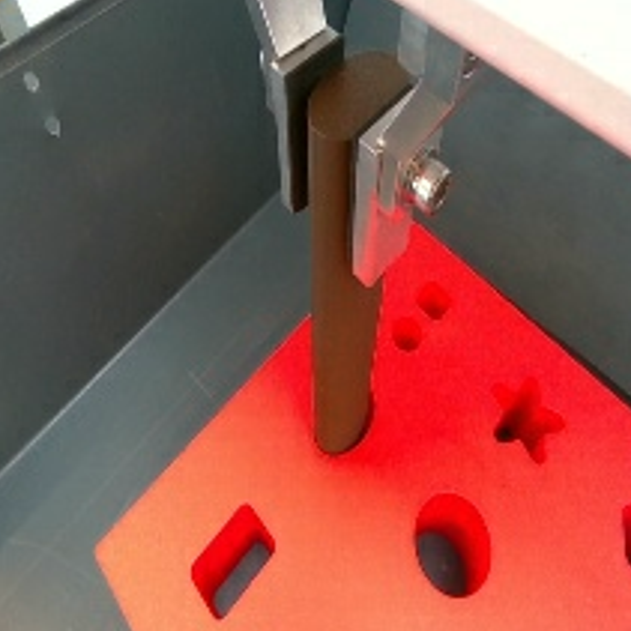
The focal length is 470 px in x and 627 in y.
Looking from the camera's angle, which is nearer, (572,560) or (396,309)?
(572,560)

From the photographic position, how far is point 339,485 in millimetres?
226

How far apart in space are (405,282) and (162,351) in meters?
0.167

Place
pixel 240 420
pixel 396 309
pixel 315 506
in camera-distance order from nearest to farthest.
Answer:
pixel 315 506 → pixel 240 420 → pixel 396 309

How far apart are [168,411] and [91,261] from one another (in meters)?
0.087

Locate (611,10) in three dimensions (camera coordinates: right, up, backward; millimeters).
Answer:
(40, 31, -62)

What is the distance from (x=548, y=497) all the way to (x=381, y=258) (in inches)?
5.81

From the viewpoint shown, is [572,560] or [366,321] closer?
[366,321]

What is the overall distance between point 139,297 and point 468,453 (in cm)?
23.0

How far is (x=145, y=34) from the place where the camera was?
10.93 inches

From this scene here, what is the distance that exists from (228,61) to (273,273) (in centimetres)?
11.6

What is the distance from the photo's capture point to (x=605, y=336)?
0.959ft

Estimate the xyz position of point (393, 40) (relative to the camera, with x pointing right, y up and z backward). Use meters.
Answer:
(0.059, 0.158, -0.352)

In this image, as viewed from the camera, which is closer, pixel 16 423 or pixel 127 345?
pixel 16 423

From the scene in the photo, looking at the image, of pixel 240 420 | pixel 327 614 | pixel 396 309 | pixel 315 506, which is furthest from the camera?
pixel 396 309

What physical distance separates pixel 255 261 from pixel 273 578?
18.8cm

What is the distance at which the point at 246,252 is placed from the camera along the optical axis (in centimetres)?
35.7

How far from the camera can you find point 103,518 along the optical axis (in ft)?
0.894

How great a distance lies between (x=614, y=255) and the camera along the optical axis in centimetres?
28.7

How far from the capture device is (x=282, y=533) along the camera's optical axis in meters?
0.217

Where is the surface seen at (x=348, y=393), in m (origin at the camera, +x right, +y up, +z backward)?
(0.014, -0.024, -0.194)

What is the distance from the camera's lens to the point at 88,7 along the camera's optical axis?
0.254 metres

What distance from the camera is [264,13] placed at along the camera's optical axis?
0.115 m
